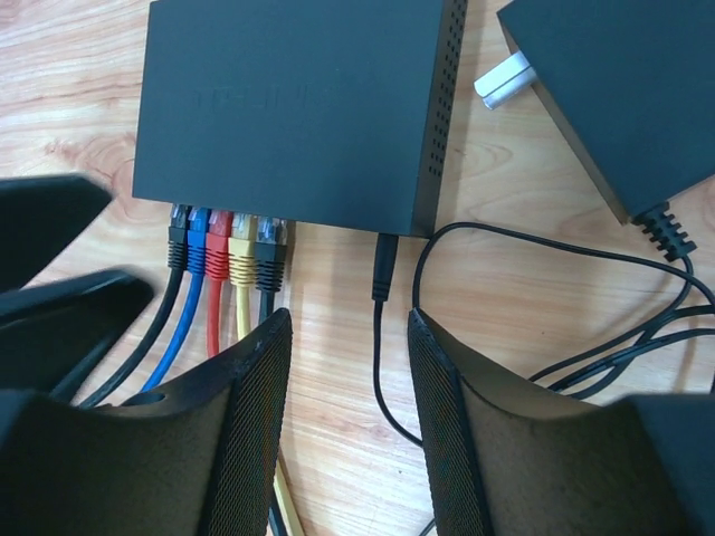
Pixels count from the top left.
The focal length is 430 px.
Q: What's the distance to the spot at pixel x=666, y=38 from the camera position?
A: 0.109 meters
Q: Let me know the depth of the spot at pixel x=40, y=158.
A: 0.320 meters
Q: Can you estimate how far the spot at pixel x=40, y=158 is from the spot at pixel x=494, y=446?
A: 0.377 meters
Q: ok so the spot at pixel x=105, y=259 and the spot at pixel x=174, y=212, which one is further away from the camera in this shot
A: the spot at pixel x=105, y=259
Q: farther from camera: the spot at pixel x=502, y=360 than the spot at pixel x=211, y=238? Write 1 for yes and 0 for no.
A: 0
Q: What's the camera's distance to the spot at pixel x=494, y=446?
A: 0.062 meters
